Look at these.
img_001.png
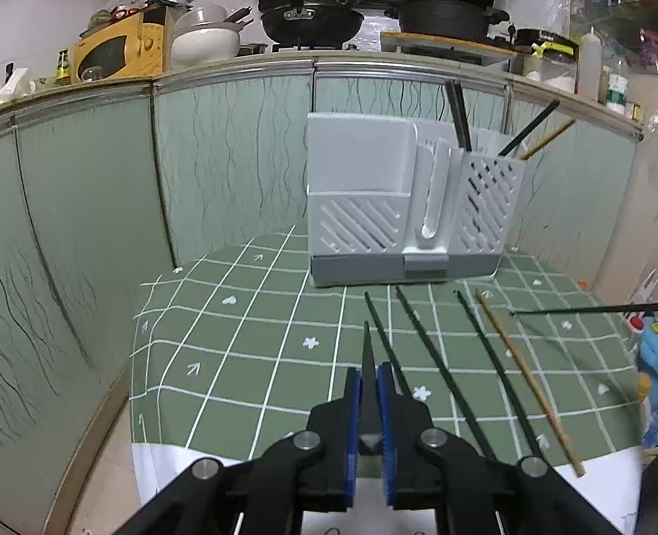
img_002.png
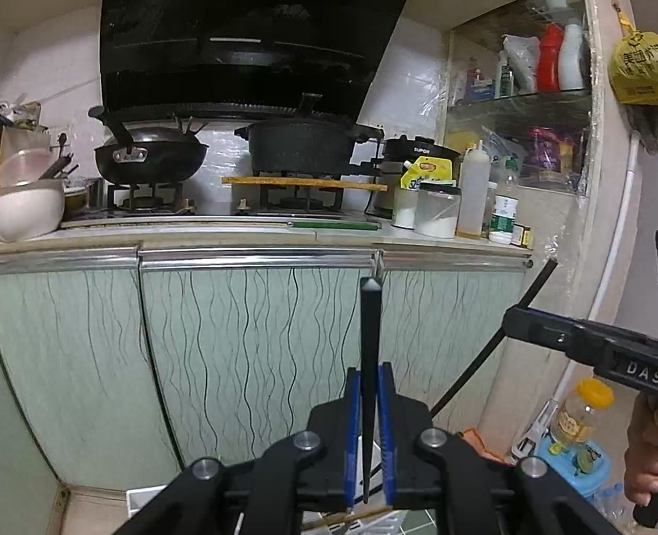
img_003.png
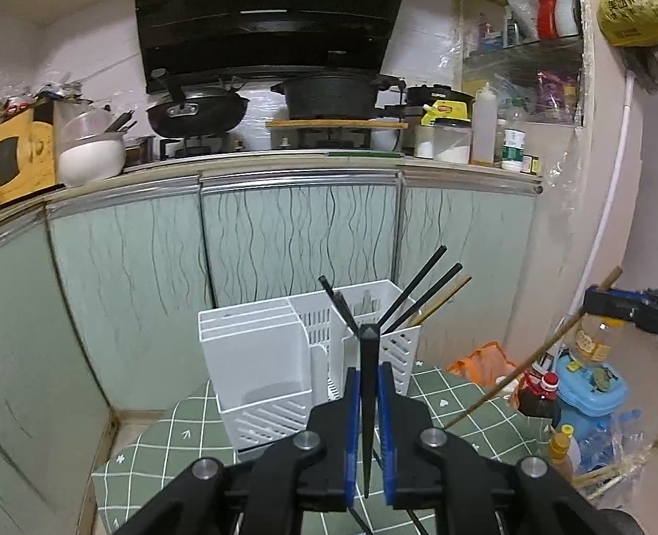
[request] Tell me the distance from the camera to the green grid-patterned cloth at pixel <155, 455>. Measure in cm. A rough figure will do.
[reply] 33
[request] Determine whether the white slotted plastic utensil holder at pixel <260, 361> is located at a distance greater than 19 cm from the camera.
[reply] Yes
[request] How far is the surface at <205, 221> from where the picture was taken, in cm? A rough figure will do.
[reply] 68
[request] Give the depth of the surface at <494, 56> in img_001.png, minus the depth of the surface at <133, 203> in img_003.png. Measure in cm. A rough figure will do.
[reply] 11
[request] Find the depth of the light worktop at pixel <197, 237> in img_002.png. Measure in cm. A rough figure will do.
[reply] 53
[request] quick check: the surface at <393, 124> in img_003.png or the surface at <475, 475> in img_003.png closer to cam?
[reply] surface at <475, 475> in img_003.png
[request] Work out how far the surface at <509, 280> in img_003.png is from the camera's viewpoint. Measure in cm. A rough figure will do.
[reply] 87
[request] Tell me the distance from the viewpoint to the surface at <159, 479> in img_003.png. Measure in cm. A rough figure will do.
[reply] 30
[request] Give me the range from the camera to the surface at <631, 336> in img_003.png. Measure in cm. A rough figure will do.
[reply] 93
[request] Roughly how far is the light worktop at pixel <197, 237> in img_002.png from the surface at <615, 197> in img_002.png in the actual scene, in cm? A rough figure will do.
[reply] 93
